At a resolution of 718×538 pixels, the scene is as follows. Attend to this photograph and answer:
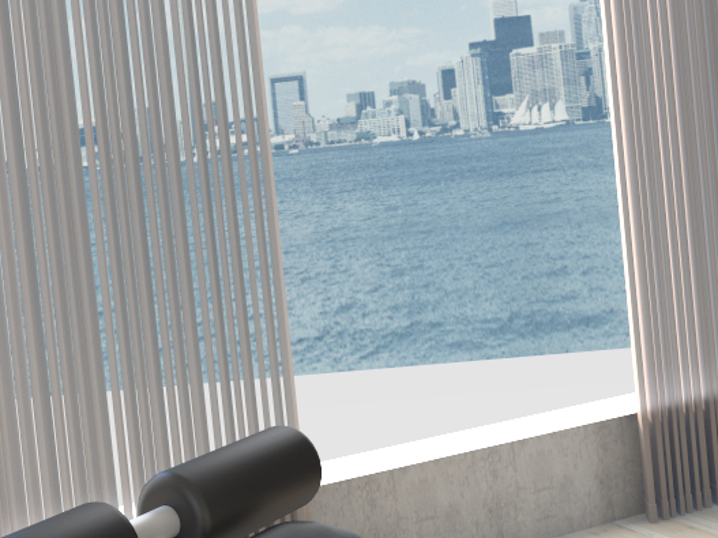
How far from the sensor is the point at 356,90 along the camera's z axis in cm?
3156

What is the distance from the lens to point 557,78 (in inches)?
1229

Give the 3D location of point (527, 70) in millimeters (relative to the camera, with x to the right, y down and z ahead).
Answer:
(4398, -5179, 31239)

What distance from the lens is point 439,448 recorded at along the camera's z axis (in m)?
2.98

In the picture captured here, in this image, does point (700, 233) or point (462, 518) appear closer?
point (462, 518)

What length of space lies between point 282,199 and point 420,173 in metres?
3.71

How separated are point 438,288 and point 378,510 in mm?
29233

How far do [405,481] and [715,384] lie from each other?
0.89 meters

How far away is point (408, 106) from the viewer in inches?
1241

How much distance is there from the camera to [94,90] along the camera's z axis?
240cm

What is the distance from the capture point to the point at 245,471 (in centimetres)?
110

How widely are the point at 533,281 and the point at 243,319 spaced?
29652mm

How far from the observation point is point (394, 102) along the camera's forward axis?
1241 inches

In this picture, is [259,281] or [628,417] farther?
[259,281]

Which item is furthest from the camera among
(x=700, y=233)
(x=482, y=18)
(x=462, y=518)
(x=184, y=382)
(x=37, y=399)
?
(x=482, y=18)

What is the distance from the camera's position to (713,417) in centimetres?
316

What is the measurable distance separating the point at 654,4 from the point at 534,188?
2883cm

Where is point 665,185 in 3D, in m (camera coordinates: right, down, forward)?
(0.79, -0.21, 3.10)

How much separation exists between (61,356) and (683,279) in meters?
1.61

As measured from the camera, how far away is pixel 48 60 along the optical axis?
2.36 meters

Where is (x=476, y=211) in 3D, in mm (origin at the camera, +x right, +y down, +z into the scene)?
(3073, -1510, 31722)

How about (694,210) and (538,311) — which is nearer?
(694,210)

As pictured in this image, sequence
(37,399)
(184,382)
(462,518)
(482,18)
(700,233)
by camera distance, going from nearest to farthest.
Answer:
1. (37,399)
2. (184,382)
3. (462,518)
4. (700,233)
5. (482,18)
